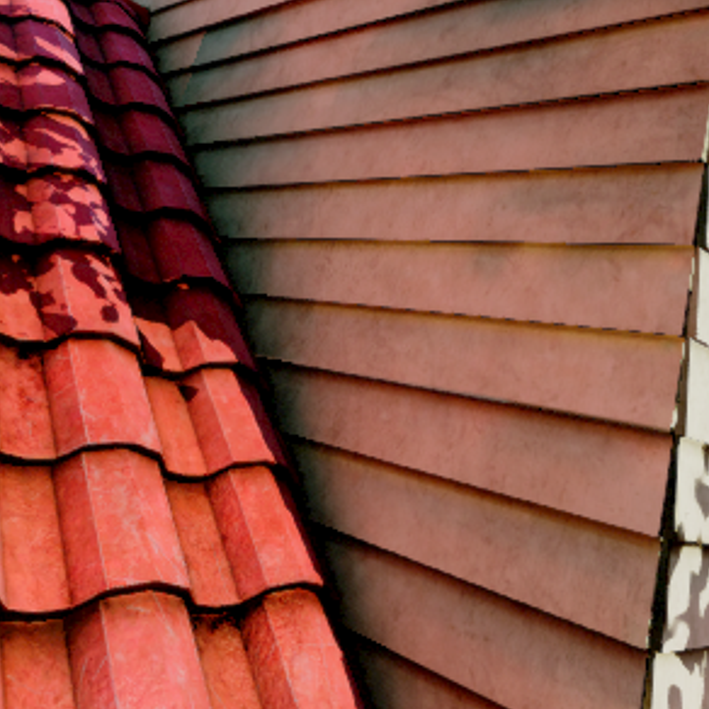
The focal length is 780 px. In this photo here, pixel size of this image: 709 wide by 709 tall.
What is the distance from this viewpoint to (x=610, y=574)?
6.80 ft

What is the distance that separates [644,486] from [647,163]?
0.90m

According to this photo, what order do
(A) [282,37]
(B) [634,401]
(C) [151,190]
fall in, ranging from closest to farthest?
(B) [634,401] < (C) [151,190] < (A) [282,37]

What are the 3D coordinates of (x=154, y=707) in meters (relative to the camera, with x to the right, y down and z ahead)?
(-0.43, 0.75, 1.97)

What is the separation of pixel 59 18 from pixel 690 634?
150 inches

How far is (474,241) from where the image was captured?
257 cm

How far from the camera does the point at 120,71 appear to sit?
4.02 meters

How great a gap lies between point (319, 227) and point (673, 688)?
6.40 feet

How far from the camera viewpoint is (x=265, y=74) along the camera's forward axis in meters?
3.70

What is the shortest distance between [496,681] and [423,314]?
1.08 metres

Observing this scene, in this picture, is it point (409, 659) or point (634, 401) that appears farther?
point (409, 659)

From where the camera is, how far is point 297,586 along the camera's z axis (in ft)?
8.19

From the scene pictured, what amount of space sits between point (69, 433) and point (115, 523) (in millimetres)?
305

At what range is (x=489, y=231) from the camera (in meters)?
2.53

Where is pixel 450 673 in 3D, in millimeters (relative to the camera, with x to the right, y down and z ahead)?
(275, 843, 2349)

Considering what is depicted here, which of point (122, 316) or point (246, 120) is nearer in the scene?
point (122, 316)

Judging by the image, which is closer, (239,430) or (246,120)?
(239,430)

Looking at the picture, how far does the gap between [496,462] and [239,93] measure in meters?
2.40

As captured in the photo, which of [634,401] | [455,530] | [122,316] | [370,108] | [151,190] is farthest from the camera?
[151,190]

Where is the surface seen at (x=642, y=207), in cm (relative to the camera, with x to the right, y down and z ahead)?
(83, -42, 215)

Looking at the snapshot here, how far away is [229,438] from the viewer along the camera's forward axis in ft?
8.92

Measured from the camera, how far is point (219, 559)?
8.11 ft

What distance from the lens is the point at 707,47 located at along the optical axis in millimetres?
2080
